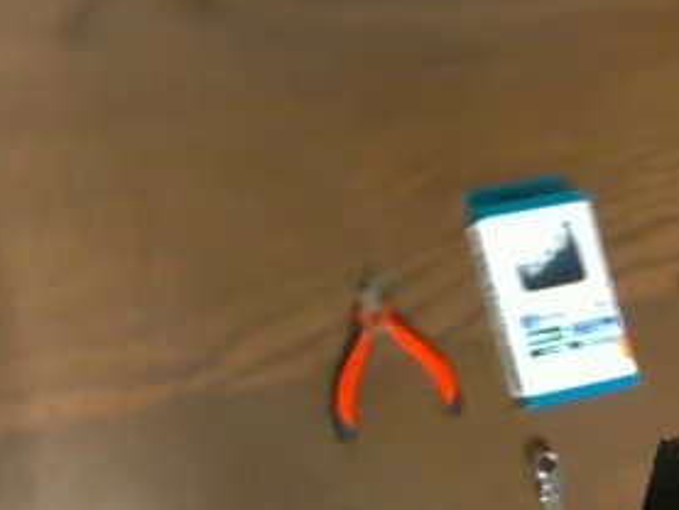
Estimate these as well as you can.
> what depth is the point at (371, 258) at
53.5 centimetres
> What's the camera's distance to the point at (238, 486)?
48.7 centimetres
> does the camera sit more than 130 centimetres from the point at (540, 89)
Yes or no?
no
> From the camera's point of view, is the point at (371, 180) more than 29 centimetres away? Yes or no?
yes
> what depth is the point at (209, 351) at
50.0 centimetres
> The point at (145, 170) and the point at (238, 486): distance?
20.9 centimetres
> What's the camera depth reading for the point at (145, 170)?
51.6 centimetres
